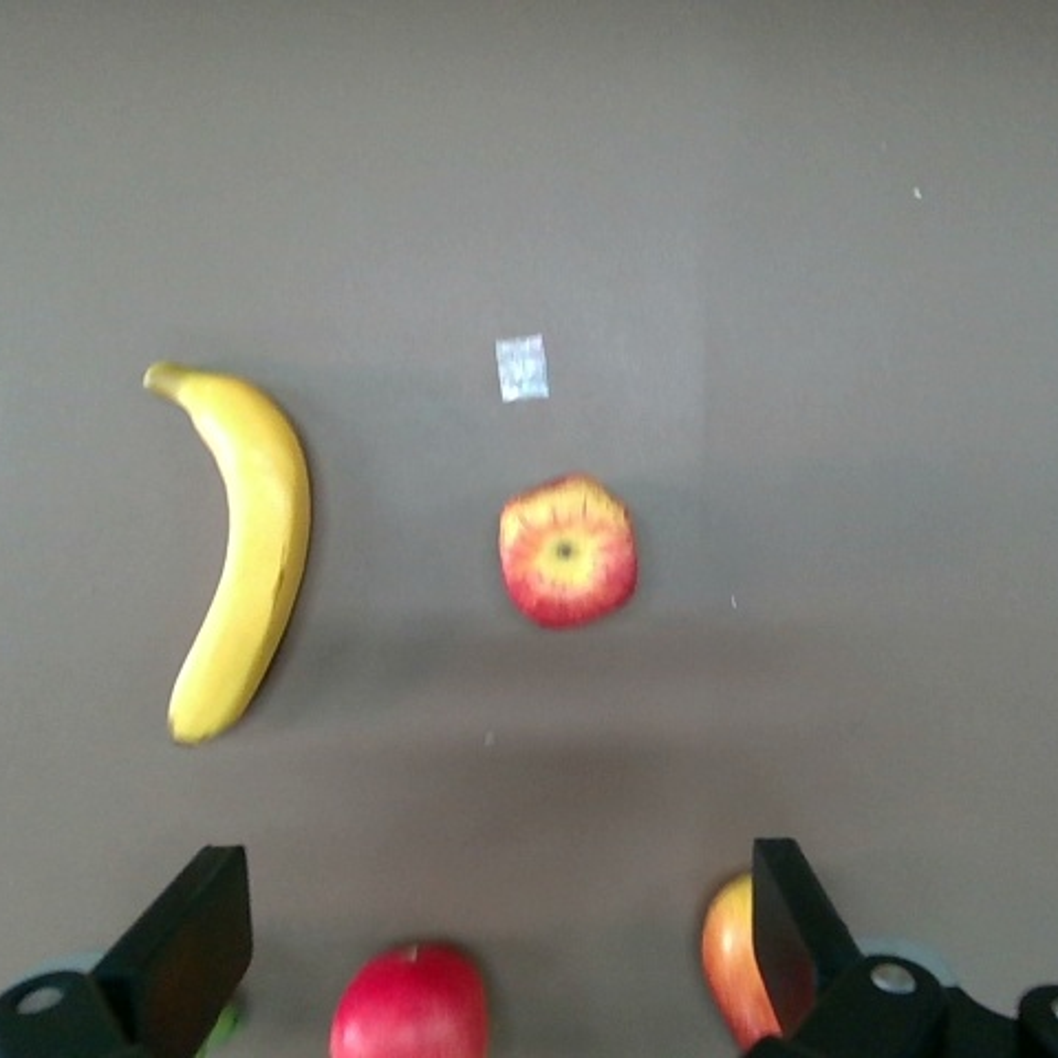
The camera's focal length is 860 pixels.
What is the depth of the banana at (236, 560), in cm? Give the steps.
Real span ≈ 16.9 cm
Opposite edges: (223, 373), (247, 707)
Span in the image = √((247 - 223)² + (707 - 373)²) = 335 px
Depth = focal length · real span / span in the image = 860 · 16.9 / 335 = 43.4 cm
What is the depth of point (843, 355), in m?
0.428
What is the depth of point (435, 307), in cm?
43.1
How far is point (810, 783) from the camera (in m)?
0.445
